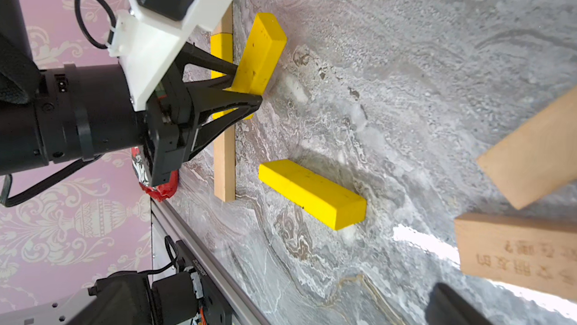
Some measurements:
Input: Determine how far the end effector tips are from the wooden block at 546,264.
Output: Approximately 109 millimetres.
